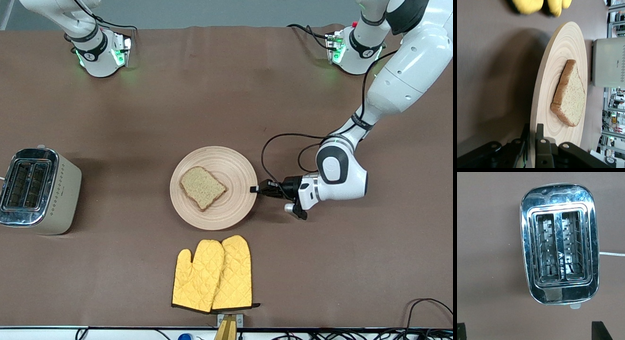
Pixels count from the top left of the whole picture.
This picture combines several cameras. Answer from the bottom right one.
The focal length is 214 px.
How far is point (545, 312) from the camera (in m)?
0.64
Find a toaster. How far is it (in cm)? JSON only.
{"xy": [559, 250], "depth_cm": 43.7}
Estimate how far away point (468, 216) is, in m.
0.61
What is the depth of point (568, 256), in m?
0.48
